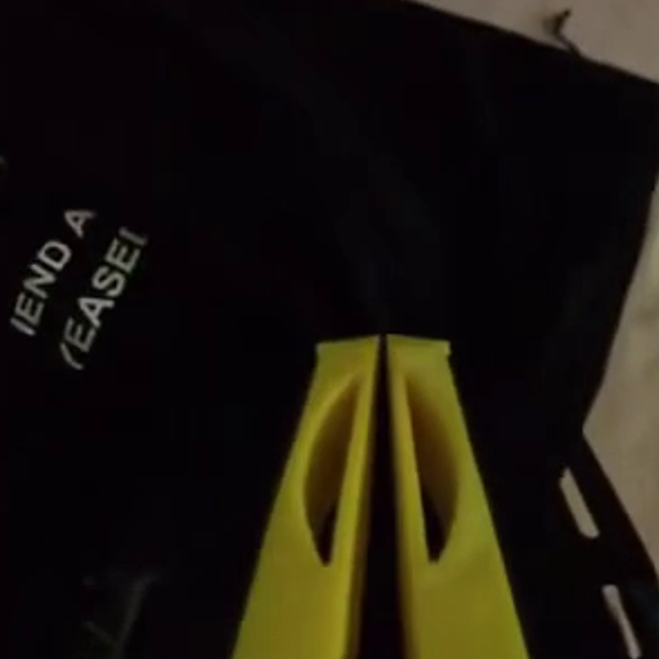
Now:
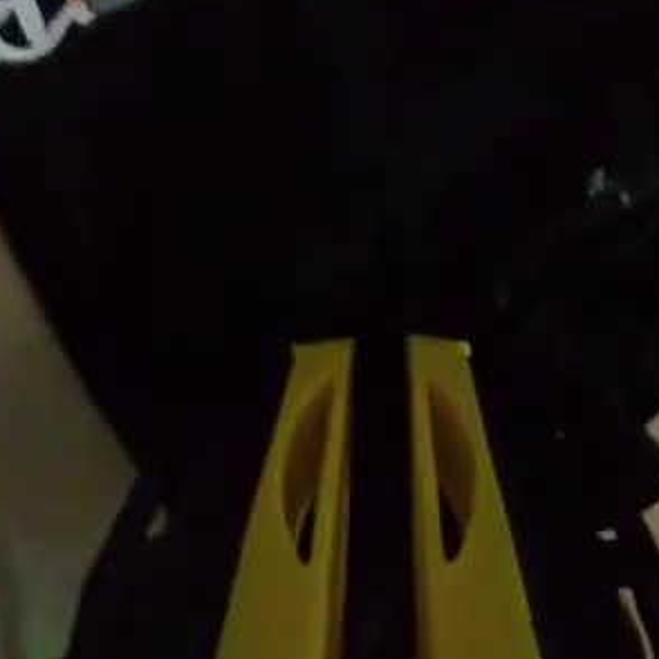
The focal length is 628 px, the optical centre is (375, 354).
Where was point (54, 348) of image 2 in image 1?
out of view
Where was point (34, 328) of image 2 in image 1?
out of view
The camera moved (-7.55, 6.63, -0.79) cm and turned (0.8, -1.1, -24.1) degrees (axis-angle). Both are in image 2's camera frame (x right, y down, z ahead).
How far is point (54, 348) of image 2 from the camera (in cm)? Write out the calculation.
Same point in image 1: out of view, so can't triangulate
Depth: about 20.2 cm
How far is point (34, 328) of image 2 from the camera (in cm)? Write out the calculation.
Same point in image 1: out of view, so can't triangulate
Depth: about 20.3 cm
